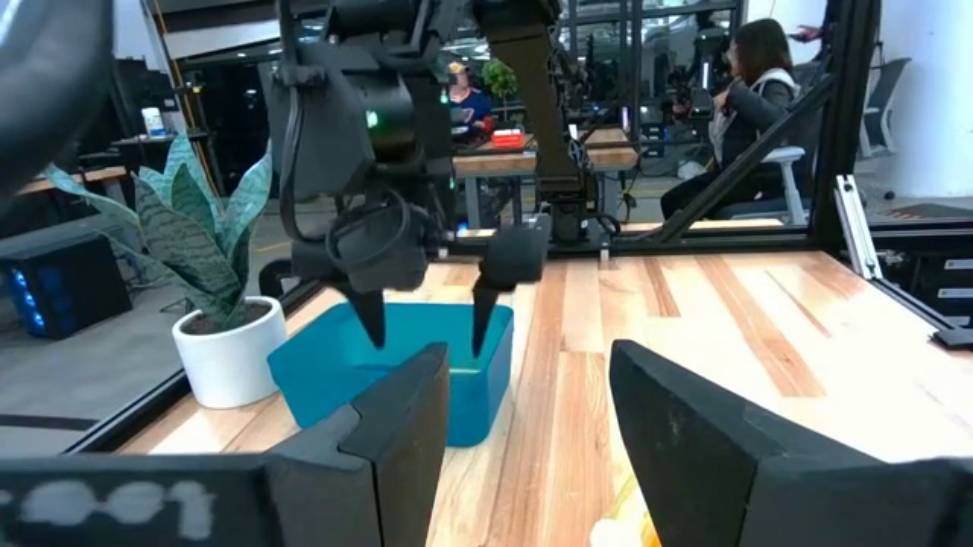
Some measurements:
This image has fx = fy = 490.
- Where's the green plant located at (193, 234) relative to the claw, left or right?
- Going by the photo, left.
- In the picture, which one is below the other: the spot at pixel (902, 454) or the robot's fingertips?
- In the picture, the spot at pixel (902, 454) is below the robot's fingertips.
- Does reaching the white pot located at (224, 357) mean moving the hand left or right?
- It's left for the white pot located at (224, 357).
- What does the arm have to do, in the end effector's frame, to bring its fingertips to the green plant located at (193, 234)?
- Go 24.7 centimetres to the left, 4.5 centimetres down and 28.0 centimetres forward.
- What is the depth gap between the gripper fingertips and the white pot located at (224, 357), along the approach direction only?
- Estimated 28.9 centimetres.
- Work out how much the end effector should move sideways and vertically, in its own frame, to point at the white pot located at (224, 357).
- In the end effector's frame, pointing the fingers straight at the white pot located at (224, 357) calls for a shift of 24.8 centimetres to the left and 16.0 centimetres down.
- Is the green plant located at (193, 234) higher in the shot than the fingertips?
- Yes.
